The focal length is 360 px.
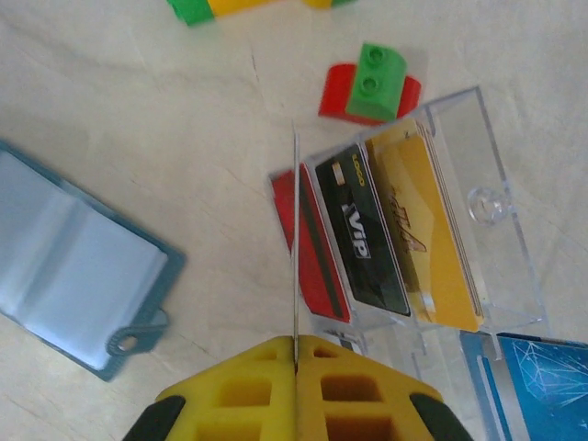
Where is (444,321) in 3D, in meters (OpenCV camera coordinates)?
(0.070, 0.045, 0.162)

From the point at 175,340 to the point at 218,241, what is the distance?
75 mm

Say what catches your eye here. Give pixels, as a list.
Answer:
- clear case (491, 138)

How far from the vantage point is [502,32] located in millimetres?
239

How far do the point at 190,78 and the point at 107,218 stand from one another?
0.362ft

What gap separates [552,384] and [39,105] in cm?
33.1

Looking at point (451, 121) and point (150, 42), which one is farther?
point (150, 42)

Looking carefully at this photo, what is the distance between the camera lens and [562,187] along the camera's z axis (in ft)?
0.79

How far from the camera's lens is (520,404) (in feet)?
0.51

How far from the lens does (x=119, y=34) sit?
9.67 inches

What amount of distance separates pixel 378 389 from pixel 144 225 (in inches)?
8.58

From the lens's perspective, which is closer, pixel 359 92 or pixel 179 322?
pixel 359 92

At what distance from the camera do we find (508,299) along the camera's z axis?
24.2 cm

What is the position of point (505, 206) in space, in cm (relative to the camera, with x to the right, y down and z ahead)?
(9.2, -0.7, 15.3)

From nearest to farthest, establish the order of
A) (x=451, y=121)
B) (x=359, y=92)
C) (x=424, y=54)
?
(x=451, y=121) < (x=359, y=92) < (x=424, y=54)

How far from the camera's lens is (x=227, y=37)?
24.4 cm

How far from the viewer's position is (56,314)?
242 mm

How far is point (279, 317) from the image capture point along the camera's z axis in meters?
0.25
